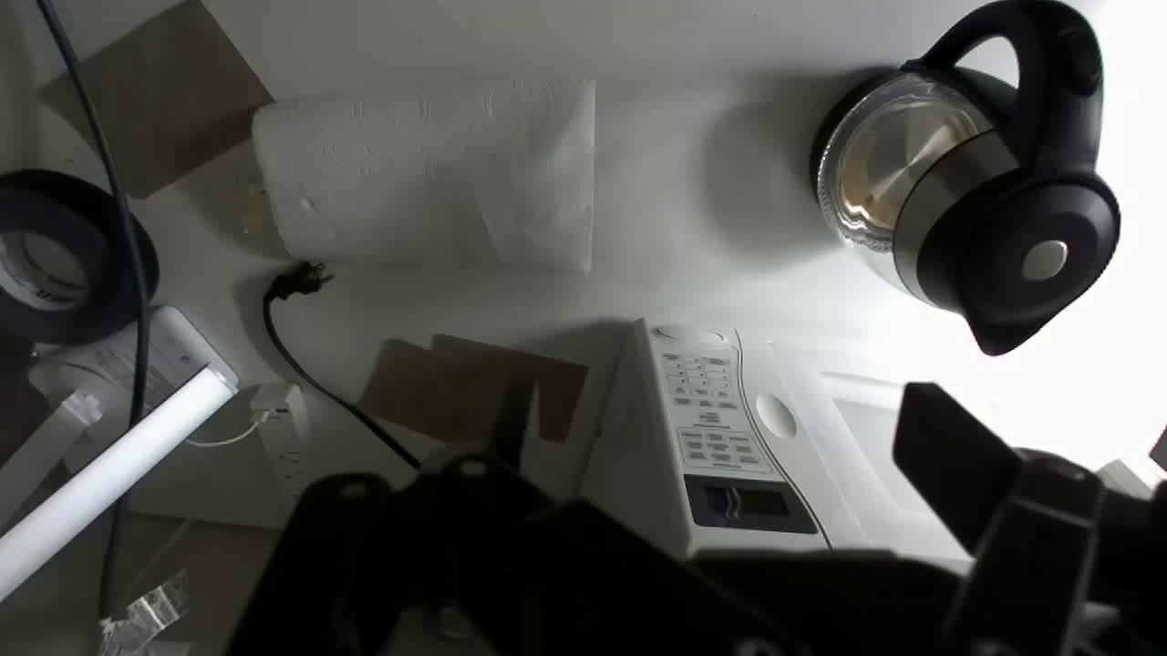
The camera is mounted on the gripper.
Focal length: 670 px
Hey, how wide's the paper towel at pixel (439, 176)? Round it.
6 inches

